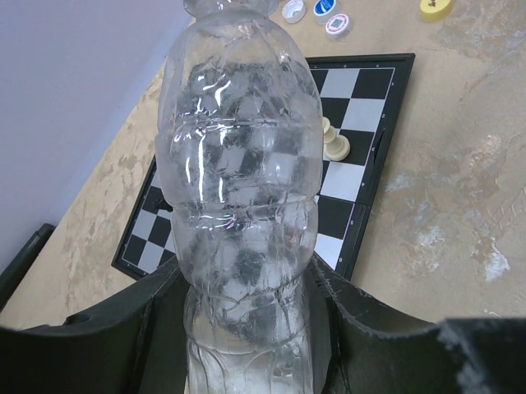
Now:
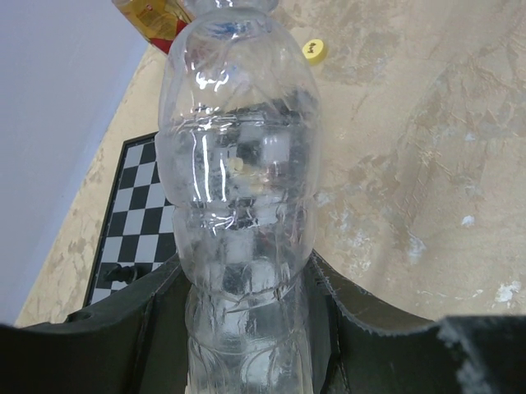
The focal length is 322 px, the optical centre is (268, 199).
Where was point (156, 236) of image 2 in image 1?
hidden
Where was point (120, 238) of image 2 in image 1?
hidden
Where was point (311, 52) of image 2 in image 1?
[432, 5]
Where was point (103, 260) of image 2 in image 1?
[152, 184]
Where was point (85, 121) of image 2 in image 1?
[153, 32]
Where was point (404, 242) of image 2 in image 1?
[485, 255]
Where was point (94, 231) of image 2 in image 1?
[147, 151]
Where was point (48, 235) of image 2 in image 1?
[101, 143]
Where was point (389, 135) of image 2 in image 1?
[502, 129]
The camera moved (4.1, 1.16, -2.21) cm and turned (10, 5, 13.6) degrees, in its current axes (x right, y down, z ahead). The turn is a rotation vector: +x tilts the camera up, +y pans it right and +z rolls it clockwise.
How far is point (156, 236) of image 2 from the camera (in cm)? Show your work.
Match in image 1: hidden, so can't triangulate
Depth by eye ≈ 40.4 cm
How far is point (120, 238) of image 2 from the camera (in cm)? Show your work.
Match in image 1: hidden, so can't triangulate
Depth by eye ≈ 43.9 cm
